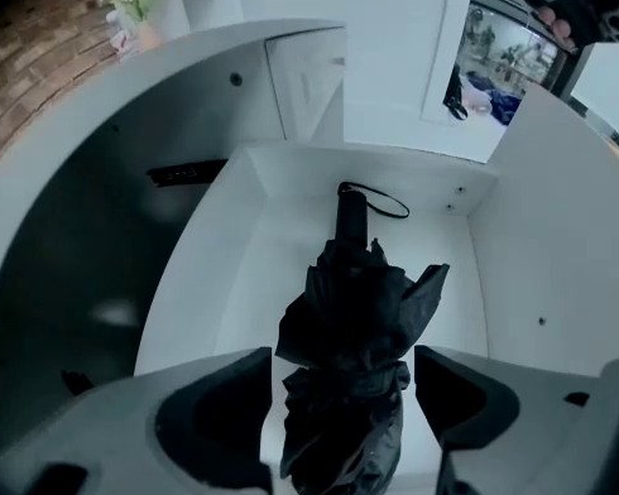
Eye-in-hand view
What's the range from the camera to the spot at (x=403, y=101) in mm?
812 mm

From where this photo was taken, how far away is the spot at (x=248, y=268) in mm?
223 mm

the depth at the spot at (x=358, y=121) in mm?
988 mm

